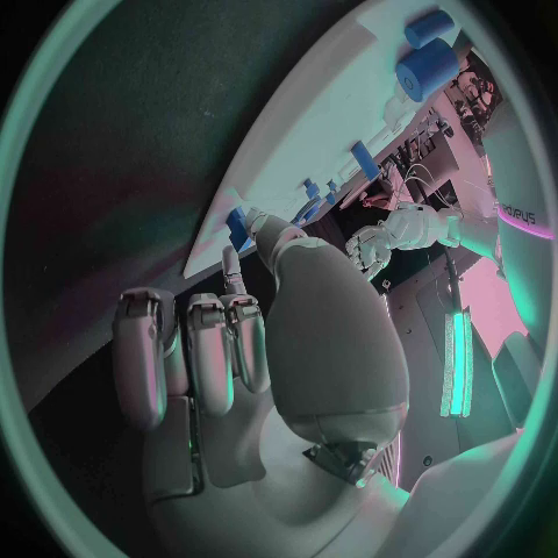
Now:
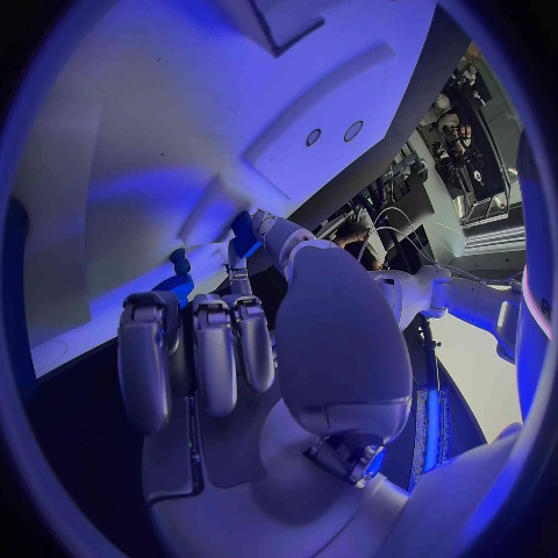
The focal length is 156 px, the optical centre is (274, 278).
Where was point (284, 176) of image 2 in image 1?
[370, 154]
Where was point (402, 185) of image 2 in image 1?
[428, 143]
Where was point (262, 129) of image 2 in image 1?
[372, 140]
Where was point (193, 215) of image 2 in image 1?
[345, 167]
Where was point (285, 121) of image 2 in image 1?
[378, 137]
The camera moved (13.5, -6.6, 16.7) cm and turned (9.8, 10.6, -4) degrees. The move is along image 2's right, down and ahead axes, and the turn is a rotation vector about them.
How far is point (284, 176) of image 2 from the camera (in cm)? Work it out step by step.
In image 1: (370, 154)
Lens distortion: too large to triangulate
Depth: about 11.3 cm
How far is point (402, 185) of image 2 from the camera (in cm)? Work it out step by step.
In image 1: (428, 143)
Lens distortion: too large to triangulate
Depth: about 95.8 cm
